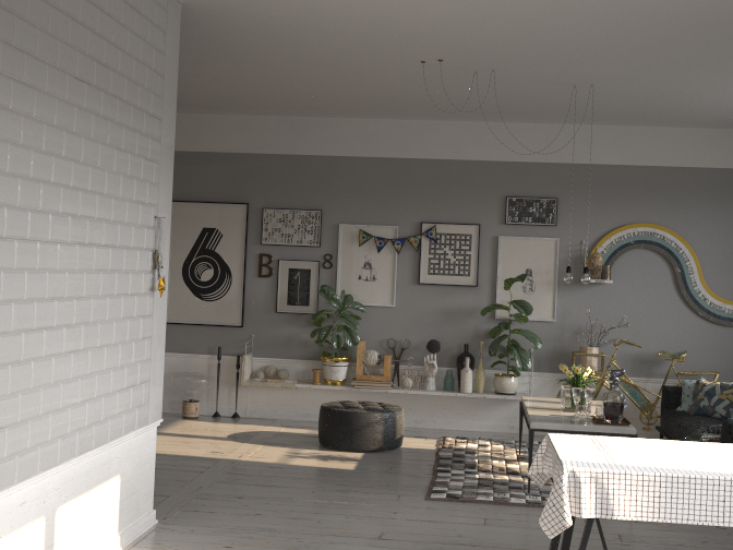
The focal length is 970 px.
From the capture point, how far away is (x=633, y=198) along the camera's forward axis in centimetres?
920

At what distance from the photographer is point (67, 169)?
414 centimetres

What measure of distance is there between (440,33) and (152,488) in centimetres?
323

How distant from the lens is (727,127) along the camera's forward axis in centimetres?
901

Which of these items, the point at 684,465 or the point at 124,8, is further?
the point at 124,8

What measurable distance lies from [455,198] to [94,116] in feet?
17.8

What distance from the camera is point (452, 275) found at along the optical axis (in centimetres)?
938

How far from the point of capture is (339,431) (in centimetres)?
799

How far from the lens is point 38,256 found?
392 centimetres

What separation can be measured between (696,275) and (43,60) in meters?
6.89

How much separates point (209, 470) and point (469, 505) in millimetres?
1948

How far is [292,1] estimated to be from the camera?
5.44 metres

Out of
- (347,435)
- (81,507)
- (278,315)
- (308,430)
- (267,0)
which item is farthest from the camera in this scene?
(278,315)

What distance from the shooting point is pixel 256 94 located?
27.7 ft

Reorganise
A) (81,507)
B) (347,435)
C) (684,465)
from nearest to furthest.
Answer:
(684,465), (81,507), (347,435)

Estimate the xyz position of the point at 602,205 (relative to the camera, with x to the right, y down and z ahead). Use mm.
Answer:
(2271, -667, 9233)

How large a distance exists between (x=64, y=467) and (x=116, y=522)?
2.67 feet

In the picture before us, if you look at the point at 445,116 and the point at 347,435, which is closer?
the point at 347,435

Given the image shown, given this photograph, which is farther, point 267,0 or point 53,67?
point 267,0

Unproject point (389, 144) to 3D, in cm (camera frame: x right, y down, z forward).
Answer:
(23, -128, 947)

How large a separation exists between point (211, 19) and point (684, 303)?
5447 mm

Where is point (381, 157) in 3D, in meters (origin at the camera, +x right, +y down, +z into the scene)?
(0.15, -1.16, 9.48)

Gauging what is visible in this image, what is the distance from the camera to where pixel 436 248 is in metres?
9.39
